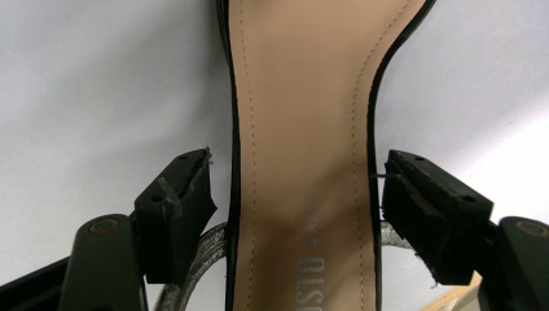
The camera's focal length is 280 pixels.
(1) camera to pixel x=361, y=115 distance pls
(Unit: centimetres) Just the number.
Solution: 10.4
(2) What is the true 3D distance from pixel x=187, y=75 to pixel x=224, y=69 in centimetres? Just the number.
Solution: 1.6
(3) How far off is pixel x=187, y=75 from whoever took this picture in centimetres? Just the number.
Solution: 11.8
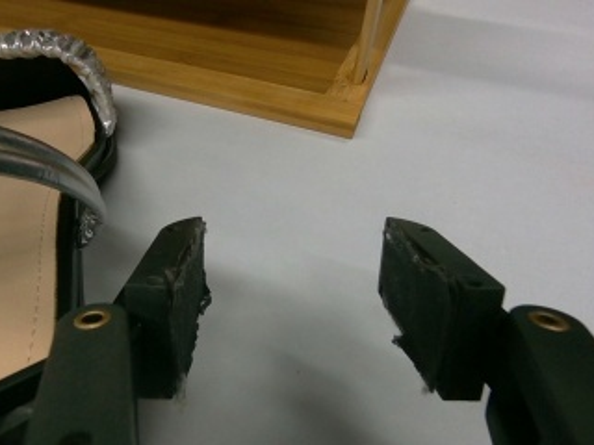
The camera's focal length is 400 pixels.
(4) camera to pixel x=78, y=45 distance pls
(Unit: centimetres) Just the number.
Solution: 17.0
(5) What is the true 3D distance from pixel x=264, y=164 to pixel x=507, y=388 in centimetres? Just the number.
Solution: 14.5
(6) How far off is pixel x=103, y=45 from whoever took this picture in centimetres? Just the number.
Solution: 25.2
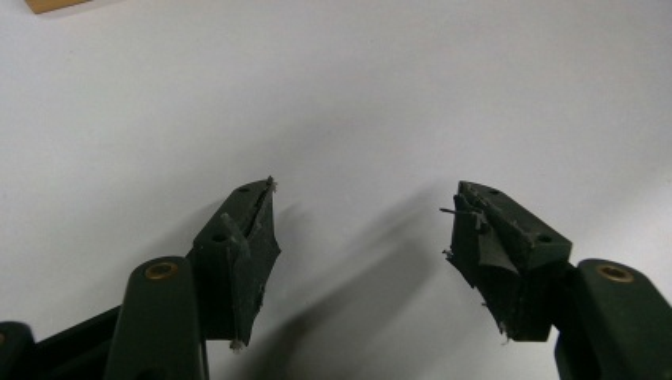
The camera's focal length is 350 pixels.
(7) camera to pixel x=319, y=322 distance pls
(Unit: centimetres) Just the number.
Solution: 10.5
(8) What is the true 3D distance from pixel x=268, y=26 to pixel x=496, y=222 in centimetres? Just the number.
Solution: 11.8
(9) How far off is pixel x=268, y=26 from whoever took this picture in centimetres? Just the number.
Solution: 14.2
